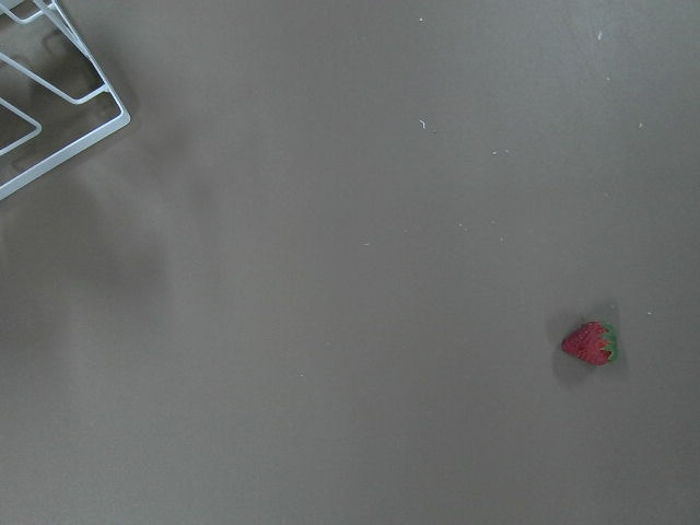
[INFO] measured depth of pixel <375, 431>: 378 millimeters
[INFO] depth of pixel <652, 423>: 387 millimeters
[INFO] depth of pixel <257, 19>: 400 millimeters
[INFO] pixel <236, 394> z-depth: 375 millimeters
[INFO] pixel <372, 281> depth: 387 millimeters
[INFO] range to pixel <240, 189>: 388 millimeters
